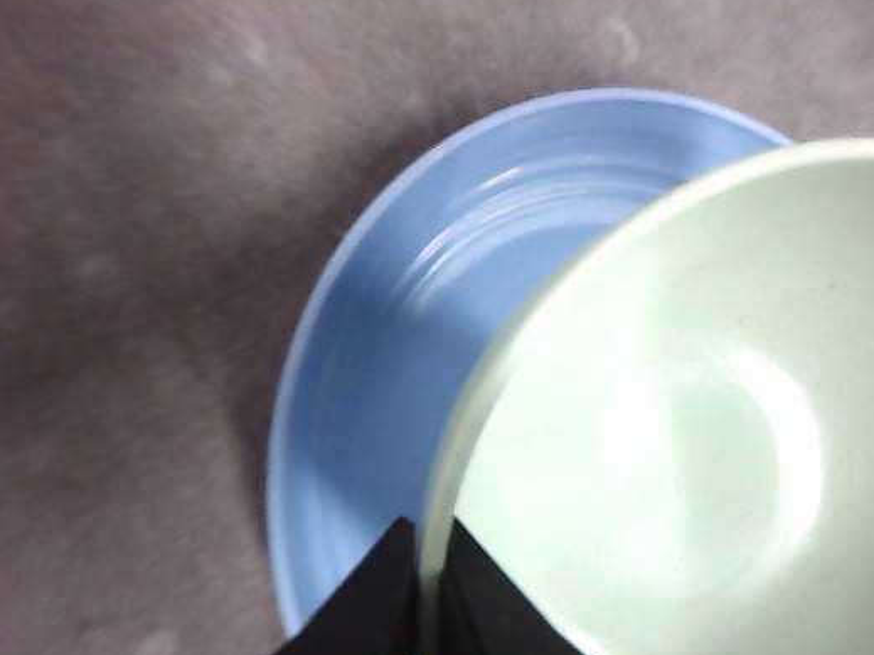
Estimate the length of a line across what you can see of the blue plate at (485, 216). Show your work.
Actual size ≈ 14.4 cm
Edge pixels: (268, 492), (657, 91)
Size in the image = √((657 - 268)² + (492 - 91)²) = 559 px
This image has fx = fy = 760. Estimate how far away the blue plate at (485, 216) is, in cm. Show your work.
Depth = focal length · actual size / size in the image = 760 · 14.4 / 559 = 19.6 cm
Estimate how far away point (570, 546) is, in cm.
15.5
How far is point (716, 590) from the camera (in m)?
0.162
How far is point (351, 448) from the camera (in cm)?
18.8
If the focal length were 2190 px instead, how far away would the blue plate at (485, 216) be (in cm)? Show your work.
Depth = focal length · actual size / size in the image = 2190 · 14.4 / 559 = 56.4 cm
